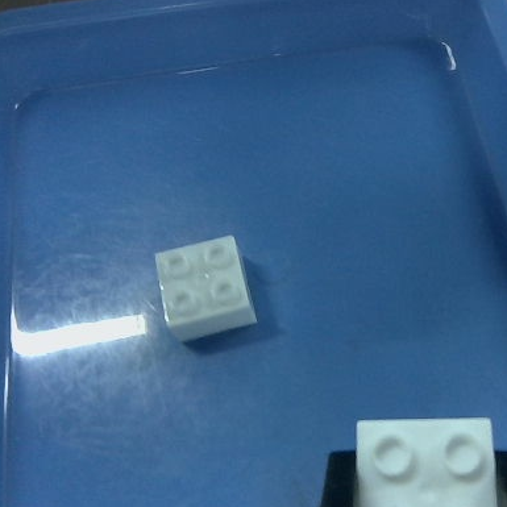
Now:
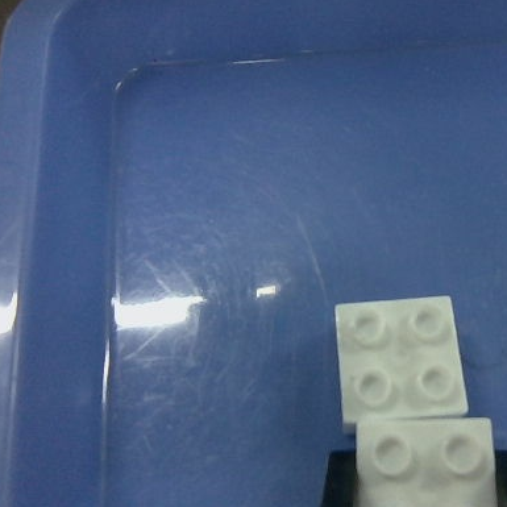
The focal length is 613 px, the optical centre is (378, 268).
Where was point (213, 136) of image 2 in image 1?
[87, 139]
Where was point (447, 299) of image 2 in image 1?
[230, 238]
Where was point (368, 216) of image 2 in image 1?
[197, 188]
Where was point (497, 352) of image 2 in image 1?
[283, 275]
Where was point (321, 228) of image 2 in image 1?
[163, 199]
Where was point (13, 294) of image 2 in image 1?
out of view
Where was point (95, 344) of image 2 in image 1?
[0, 286]
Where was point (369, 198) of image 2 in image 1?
[199, 175]
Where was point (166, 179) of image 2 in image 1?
[52, 172]
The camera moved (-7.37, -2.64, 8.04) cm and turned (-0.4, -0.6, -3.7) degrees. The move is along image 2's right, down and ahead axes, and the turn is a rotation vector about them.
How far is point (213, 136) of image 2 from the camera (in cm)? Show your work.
Match in image 1: (87, 139)
Lens distortion: small
Corrected for the turn = (87, 139) rotated by (0.4, 0.6, 3.7) degrees = (103, 117)
Shift in x = 103 - 213 = -110 px
Pixels from centre = 103 - 378 = -275 px
Depth = (focal length * move right - pixels from centre * move ahead) / shift = (613 * (-7.37) - (-275) * 8.04) / (-110) = (-4517.81 - (-2211)) / (-110) = -2306.81 / (-110) = 21.0 cm
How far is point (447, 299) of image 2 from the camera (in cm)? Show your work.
Match in image 1: (230, 238)
Lens distortion: small
Corrected for the turn = (230, 238) rotated by (0.4, 0.6, 3.7) degrees = (239, 225)
Shift in x = 239 - 447 = -208 px
Pixels from centre = 239 - 378 = -139 px
Depth = (focal length * move right - pixels from centre * move ahead) / shift = (613 * (-7.37) - (-139) * 8.04) / (-208) = (-4517.81 - (-1117.56)) / (-208) = -3400.25 / (-208) = 16.3 cm
